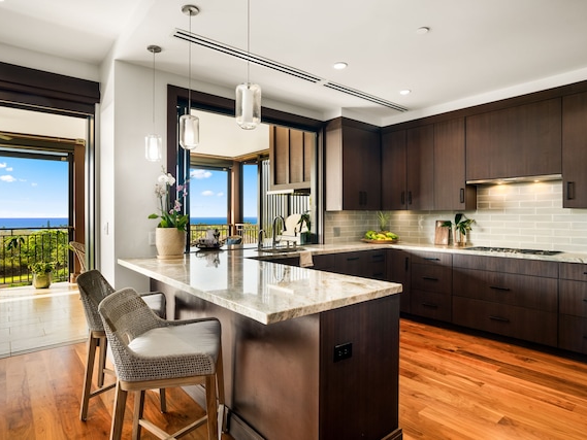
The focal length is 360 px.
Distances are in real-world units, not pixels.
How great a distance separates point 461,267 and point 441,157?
4.42 ft

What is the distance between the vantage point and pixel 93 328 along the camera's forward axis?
2.07m

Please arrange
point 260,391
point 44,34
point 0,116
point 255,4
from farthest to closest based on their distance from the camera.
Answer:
point 0,116 > point 44,34 > point 255,4 > point 260,391

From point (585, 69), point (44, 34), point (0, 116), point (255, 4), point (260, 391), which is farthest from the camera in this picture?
point (0, 116)

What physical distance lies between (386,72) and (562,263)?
228cm

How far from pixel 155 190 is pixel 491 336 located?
138 inches

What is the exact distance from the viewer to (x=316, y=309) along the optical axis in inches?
53.2

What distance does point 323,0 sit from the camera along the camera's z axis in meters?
2.15

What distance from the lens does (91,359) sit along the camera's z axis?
2.12 meters

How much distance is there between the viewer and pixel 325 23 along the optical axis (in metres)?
2.41

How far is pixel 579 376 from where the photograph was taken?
2.74m

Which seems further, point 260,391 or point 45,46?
point 45,46

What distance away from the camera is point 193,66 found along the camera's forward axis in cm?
306

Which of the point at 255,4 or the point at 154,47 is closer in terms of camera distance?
the point at 255,4

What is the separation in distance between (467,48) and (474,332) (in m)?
2.73

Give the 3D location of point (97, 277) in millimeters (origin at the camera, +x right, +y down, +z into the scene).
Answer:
(-1190, 351, 2168)

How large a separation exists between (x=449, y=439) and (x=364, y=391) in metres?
0.70

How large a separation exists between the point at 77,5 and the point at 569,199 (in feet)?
13.9

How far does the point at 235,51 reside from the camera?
2791mm

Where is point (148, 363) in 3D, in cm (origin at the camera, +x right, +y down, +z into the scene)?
(-57, 56, 140)

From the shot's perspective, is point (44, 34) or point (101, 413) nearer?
point (101, 413)

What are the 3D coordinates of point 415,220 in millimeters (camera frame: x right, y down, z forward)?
(1637, 1, 4811)

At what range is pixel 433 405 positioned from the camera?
2280mm
